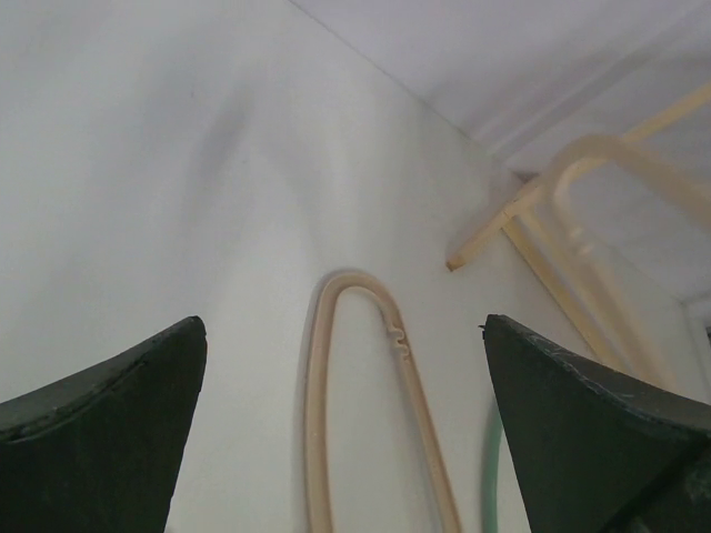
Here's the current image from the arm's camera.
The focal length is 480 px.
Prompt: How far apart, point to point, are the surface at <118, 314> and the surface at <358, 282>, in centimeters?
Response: 19.7 cm

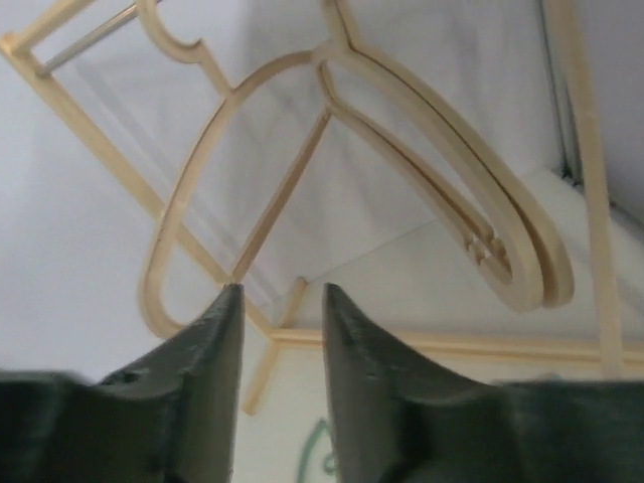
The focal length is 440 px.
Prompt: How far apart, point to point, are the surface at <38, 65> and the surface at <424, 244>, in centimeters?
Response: 63.6 cm

